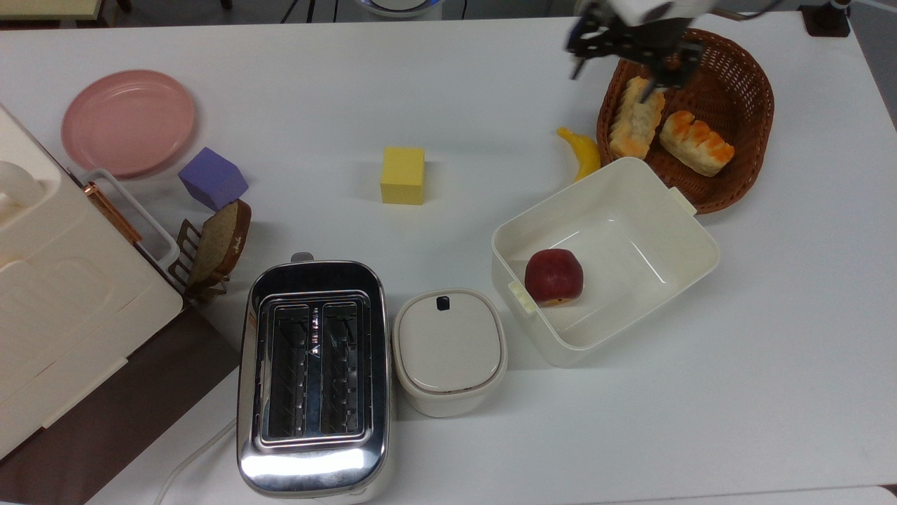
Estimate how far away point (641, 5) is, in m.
0.584
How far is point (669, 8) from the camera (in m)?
0.599
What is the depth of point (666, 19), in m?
0.633
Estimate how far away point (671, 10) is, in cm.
60.3
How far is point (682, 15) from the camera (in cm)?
63.8
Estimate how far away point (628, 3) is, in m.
0.586
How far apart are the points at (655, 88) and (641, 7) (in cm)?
19.8
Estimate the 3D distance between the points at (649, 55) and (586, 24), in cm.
8.0
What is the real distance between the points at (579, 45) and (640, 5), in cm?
16.0
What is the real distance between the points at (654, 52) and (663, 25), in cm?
6.9
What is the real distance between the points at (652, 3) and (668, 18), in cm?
6.1
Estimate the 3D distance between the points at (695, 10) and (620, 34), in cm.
9.9
